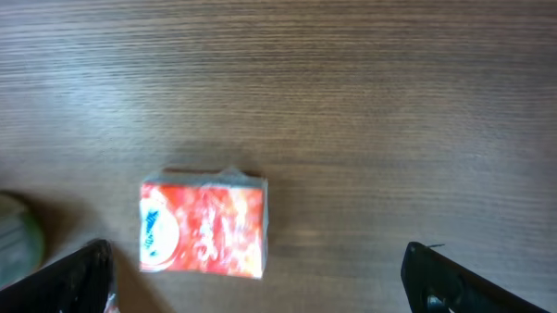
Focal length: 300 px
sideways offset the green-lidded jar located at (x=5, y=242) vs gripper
left 146 millimetres
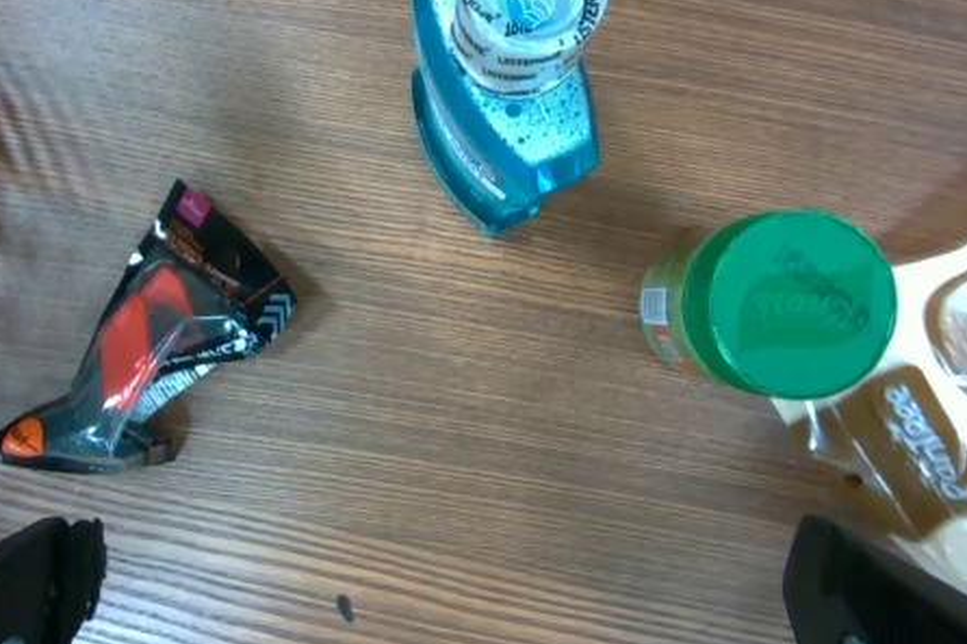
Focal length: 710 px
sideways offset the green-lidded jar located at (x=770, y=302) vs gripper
right 113 millimetres
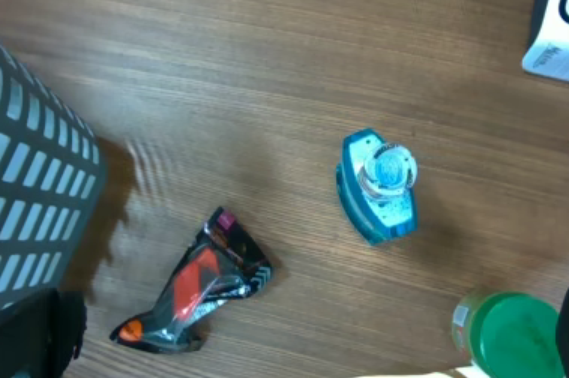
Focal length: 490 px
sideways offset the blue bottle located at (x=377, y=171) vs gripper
right 35 millimetres
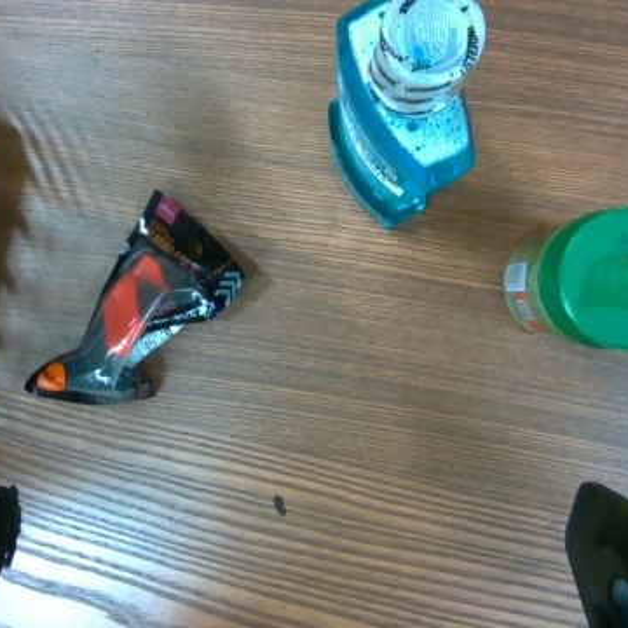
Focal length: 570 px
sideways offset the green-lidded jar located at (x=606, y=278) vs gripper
right 143 millimetres
